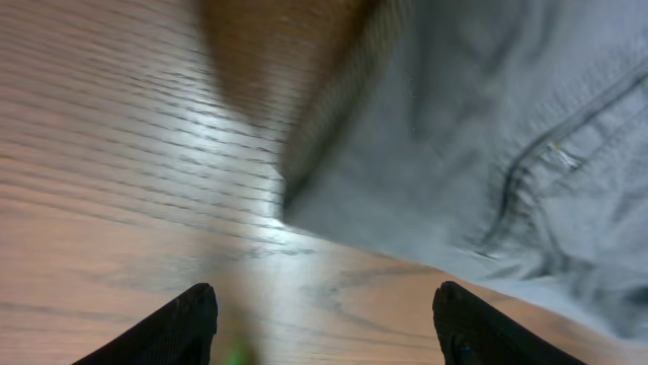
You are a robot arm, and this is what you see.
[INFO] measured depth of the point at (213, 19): 4.6in
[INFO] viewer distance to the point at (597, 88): 6.1in
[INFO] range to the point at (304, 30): 4.8in
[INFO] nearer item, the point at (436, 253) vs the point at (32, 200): The point at (32, 200)
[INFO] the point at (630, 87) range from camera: 6.2in
